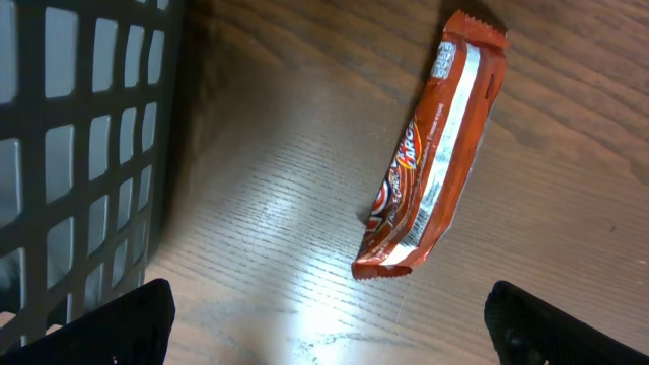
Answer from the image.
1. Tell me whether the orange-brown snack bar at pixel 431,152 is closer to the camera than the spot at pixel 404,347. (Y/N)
Y.
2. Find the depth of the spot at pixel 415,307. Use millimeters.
265
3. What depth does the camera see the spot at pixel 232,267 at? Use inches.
10.4
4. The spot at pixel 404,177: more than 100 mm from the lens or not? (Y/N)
Y.
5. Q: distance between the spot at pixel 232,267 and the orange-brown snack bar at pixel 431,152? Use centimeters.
17.6
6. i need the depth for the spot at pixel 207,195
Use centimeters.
24.6
